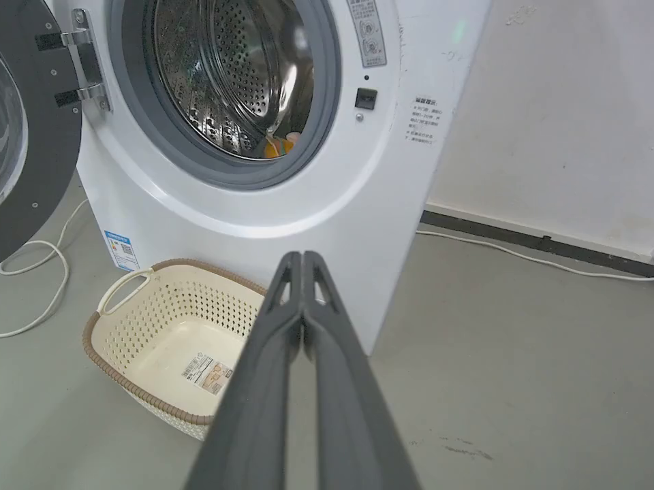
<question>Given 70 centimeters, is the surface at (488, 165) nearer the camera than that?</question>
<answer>No</answer>
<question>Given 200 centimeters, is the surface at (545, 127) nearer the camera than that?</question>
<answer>Yes</answer>
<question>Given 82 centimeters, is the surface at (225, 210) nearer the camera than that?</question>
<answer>Yes</answer>
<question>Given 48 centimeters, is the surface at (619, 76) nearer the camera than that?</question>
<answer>No</answer>
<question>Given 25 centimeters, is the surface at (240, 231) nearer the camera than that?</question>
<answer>No</answer>
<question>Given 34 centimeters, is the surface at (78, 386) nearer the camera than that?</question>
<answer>No</answer>
